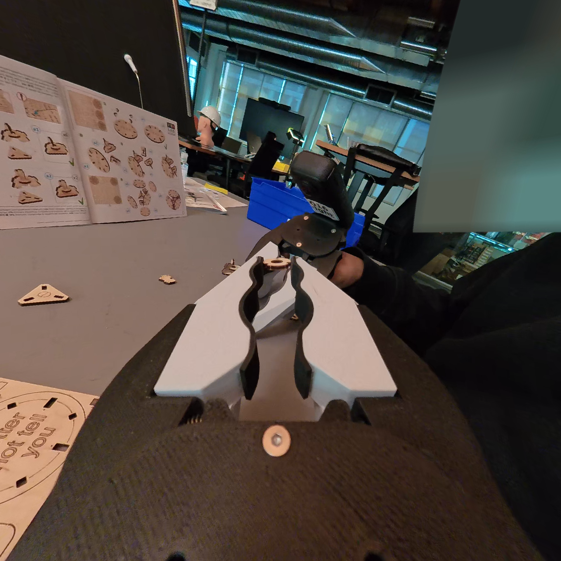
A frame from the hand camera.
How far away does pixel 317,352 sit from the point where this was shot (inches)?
2.9 inches

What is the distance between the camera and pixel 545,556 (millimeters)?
133 millimeters

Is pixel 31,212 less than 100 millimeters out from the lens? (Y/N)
N

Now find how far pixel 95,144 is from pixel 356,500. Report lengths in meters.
0.446 meters

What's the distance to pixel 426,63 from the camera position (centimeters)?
363.8 centimeters

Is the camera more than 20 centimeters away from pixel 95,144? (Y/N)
Y

